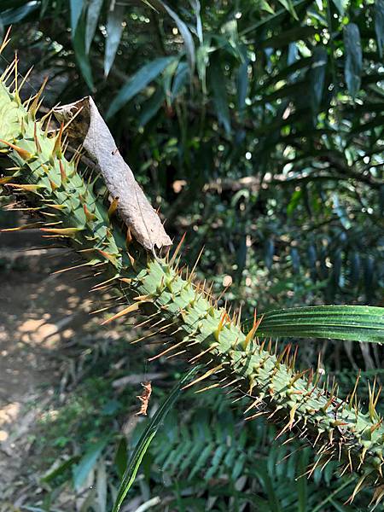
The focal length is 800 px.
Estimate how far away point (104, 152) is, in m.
0.996
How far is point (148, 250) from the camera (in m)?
1.025
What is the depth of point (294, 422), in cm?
106.5
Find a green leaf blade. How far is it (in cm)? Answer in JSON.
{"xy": [352, 58], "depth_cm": 161.9}
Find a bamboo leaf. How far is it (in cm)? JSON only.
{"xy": [219, 94], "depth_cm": 181.8}
